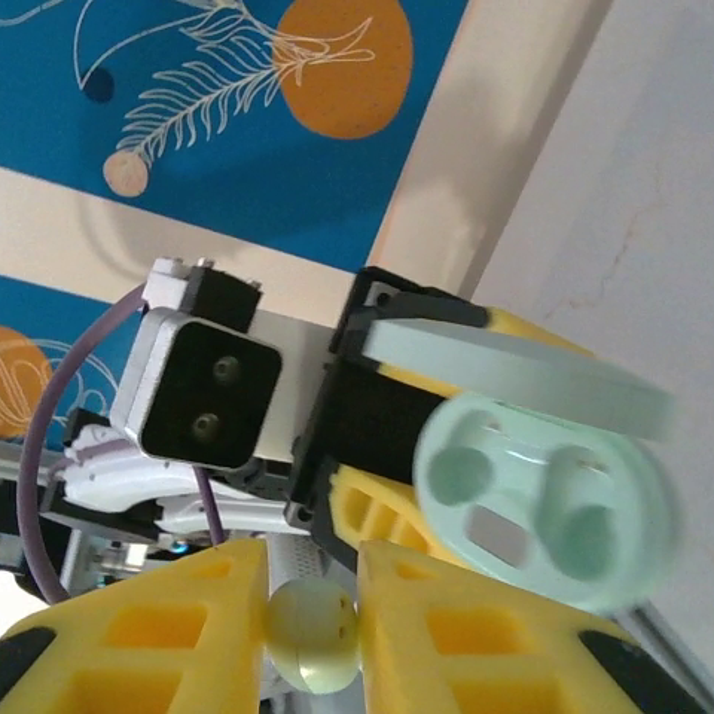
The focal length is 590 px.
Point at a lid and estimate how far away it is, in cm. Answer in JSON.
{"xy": [551, 380], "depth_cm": 9.3}
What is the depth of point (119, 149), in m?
0.65
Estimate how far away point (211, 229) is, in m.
0.70
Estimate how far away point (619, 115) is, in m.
0.55
